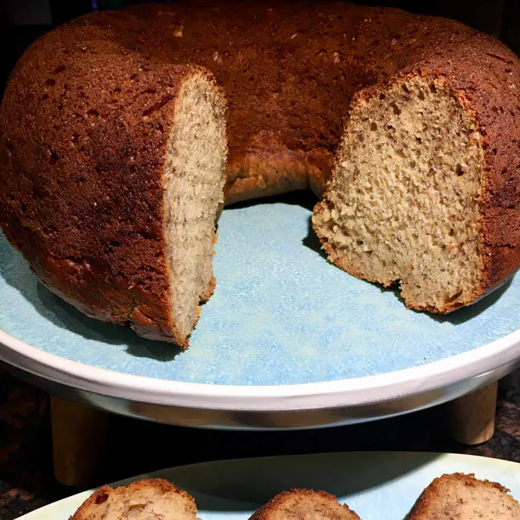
the wooden leg of cake stand @ x=79, y=442 grip opening: 0.8 inches
the wooden leg of cake stand @ x=79, y=442 camera range: 17.0 inches
